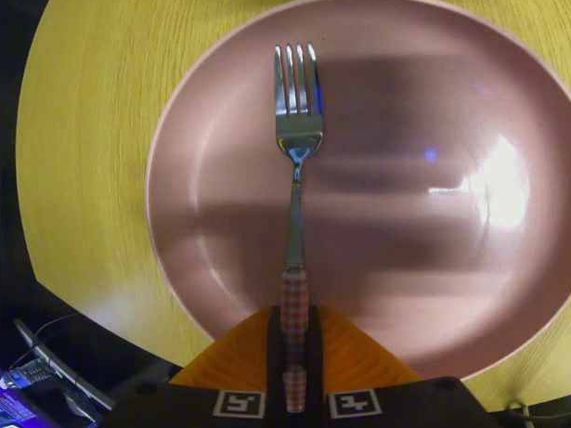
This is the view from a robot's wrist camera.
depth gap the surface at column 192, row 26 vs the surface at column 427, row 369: 2.9 centimetres
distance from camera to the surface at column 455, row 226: 12.8 centimetres
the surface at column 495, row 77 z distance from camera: 9.8 centimetres
